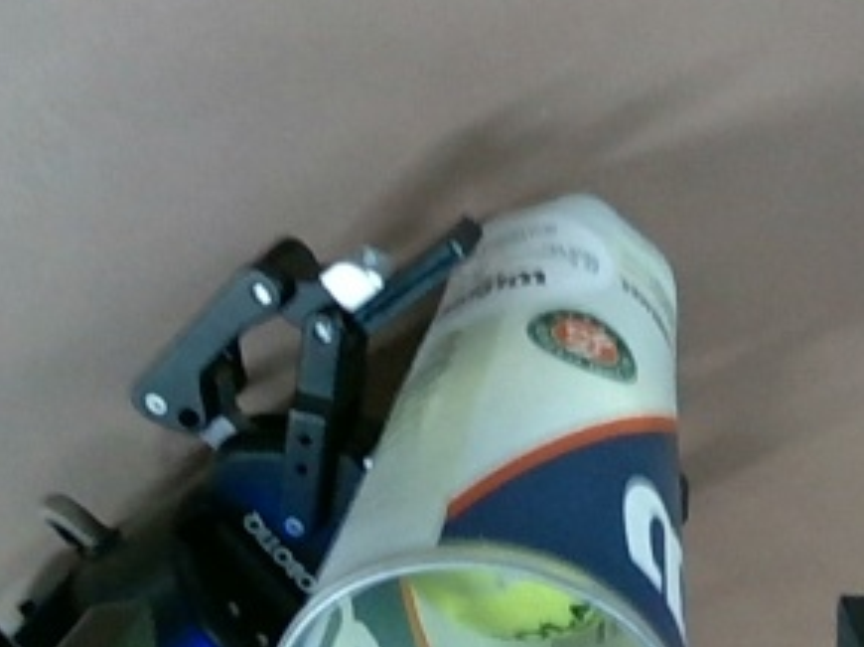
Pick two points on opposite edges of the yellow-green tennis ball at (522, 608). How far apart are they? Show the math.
Actual size ≈ 4.1 cm
Edge pixels: (416, 591), (590, 619)
Size in the image = √((590 − 416)² + (619 − 591)²) = 176 px
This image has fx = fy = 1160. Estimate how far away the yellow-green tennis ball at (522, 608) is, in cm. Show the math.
Distance = focal length × actual size ÷ size in the image = 1160 × 4.1 ÷ 176 = 27.0 cm
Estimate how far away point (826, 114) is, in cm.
38.1
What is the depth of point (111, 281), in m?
0.405
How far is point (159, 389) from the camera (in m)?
0.321
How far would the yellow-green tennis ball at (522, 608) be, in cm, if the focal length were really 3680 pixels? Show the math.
Distance = focal length × actual size ÷ size in the image = 3680 × 4.1 ÷ 176 = 85.7 cm
